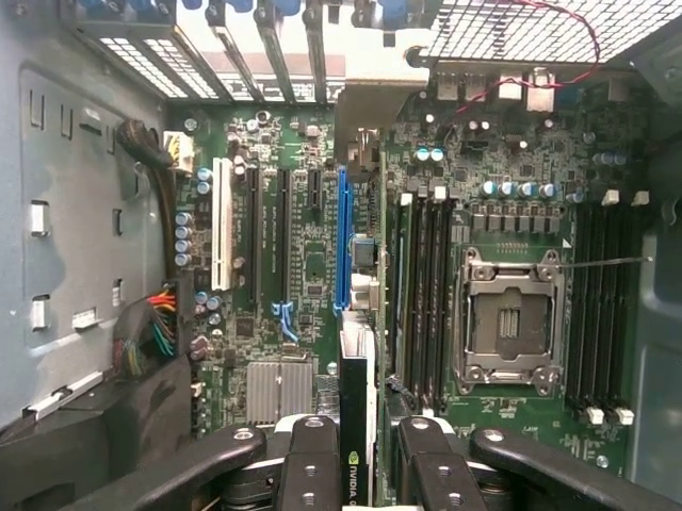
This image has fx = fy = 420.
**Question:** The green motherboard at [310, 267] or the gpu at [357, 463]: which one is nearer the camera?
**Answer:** the gpu

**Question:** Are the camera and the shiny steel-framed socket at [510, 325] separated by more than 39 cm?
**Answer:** no

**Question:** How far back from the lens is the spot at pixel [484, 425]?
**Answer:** 29.6 cm

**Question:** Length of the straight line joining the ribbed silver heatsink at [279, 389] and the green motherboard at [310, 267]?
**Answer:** 8.6 cm

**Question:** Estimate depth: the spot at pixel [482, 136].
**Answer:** 28.1 cm

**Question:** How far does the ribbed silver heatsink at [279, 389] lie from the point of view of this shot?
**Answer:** 28.8 cm

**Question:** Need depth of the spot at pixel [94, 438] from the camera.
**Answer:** 17.2 cm

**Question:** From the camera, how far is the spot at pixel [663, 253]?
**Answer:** 27.4 cm

